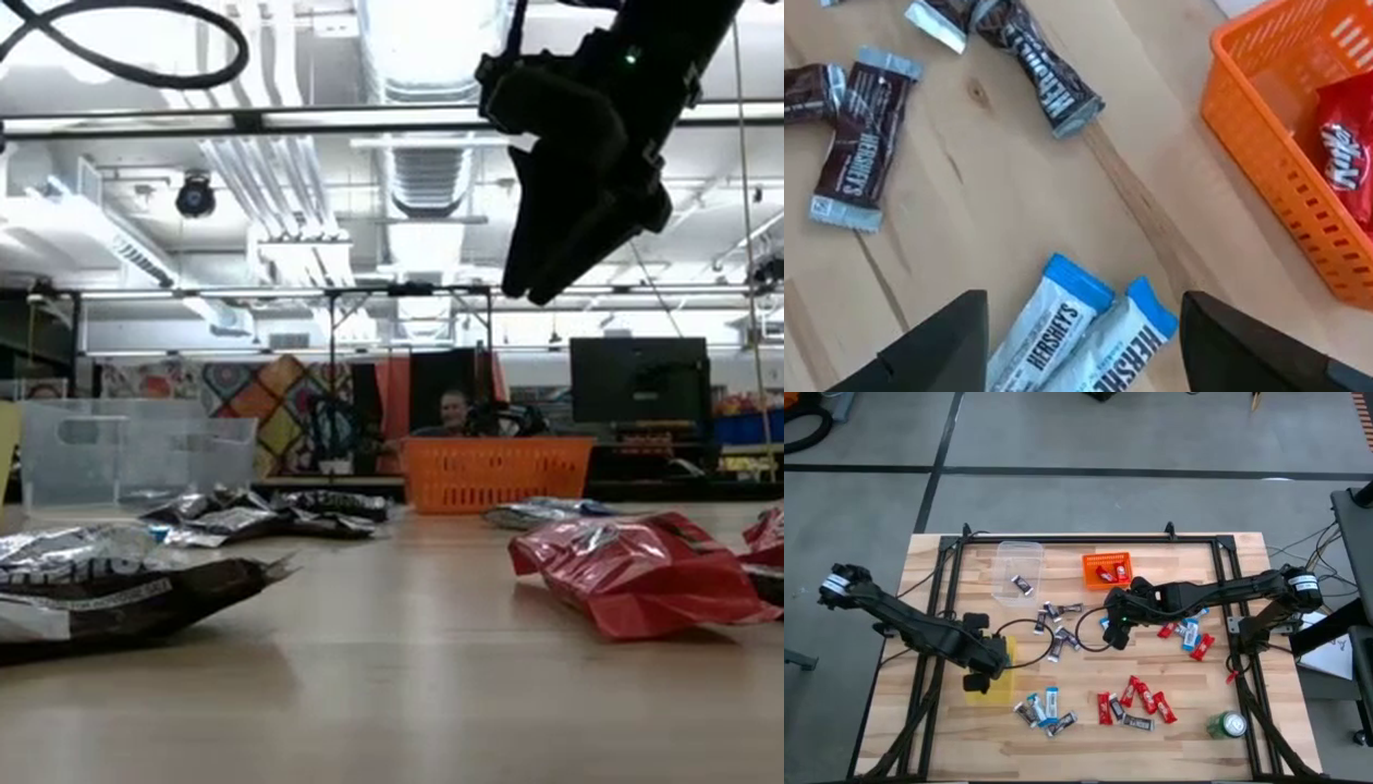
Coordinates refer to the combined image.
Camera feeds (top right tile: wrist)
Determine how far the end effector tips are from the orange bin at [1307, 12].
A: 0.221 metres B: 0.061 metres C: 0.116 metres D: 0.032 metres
A
